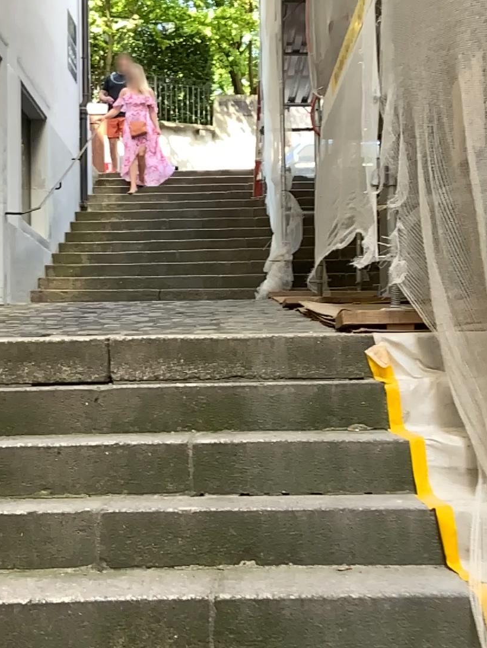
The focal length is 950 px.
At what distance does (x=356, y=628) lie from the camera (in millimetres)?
2207

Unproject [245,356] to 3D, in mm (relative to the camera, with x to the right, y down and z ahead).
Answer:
(9, 119, 3420)

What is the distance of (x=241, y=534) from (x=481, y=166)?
3.83ft

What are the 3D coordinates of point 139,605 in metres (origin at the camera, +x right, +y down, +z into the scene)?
(-0.25, 0.68, 2.26)

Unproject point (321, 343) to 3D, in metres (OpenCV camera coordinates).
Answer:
(0.29, 0.07, 3.55)

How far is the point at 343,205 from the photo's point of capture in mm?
4599

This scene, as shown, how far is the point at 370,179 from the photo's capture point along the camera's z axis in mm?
4134

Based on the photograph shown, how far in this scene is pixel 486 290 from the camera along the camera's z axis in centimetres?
248

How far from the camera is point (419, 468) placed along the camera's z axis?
278 centimetres

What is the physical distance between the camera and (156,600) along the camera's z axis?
2270mm

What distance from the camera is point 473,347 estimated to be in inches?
106

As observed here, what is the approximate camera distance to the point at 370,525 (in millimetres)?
2566

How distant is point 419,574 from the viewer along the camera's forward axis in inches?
91.3
